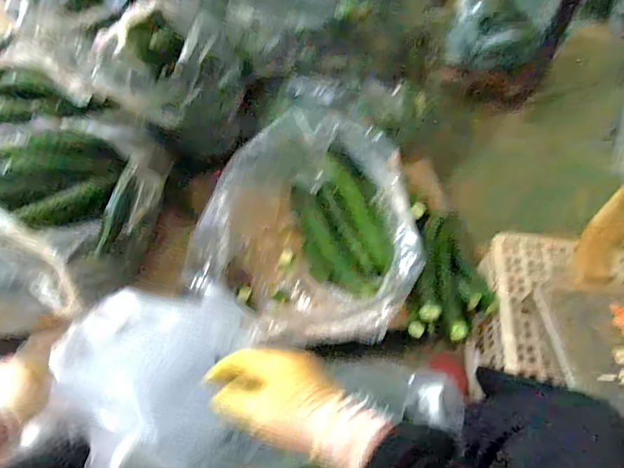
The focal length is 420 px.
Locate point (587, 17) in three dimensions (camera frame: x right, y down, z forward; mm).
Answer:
(1124, -881, 1725)

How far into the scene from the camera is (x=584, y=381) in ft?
2.034

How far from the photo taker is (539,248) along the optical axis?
0.884 meters

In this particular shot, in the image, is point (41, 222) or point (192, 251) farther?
point (192, 251)

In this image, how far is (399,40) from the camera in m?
0.876

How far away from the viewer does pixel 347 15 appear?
848 mm

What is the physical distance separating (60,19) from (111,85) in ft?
0.717

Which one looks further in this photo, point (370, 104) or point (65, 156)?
point (370, 104)

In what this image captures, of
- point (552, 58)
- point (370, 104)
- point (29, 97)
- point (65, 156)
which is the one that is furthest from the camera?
point (552, 58)

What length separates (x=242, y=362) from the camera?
384 millimetres

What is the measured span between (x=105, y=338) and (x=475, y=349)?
2.301ft

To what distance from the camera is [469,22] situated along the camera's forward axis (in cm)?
141.0

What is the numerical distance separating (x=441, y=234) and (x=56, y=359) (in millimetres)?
680

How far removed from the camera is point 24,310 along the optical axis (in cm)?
77.5

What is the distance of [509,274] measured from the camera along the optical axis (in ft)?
2.753

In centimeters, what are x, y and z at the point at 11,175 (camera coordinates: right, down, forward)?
(-45.2, -8.8, 63.7)

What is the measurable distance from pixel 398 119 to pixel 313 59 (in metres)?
0.227

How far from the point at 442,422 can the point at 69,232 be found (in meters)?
0.594

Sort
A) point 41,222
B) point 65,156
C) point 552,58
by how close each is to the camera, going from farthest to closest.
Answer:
point 552,58
point 65,156
point 41,222

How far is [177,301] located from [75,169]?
10.87 inches

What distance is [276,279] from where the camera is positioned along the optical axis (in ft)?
2.720

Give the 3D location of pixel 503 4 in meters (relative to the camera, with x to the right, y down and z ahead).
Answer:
(0.611, -0.732, 1.350)
